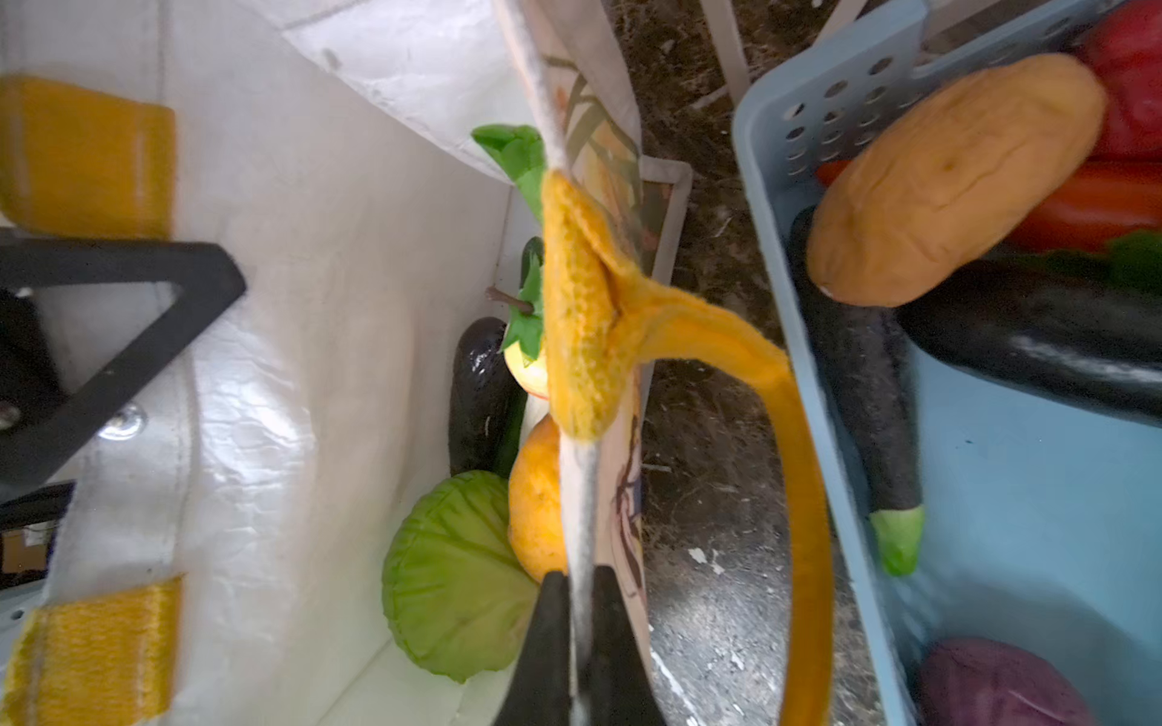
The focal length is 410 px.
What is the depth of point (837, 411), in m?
0.193
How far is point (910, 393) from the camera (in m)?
0.187
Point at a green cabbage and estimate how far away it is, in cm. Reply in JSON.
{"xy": [453, 572], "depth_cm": 20.8}
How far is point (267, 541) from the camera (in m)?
0.152
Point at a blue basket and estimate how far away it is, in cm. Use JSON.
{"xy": [761, 189], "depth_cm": 15.5}
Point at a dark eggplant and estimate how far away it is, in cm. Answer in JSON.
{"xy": [481, 389], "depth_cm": 25.1}
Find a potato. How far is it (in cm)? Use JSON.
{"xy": [949, 176], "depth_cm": 13.0}
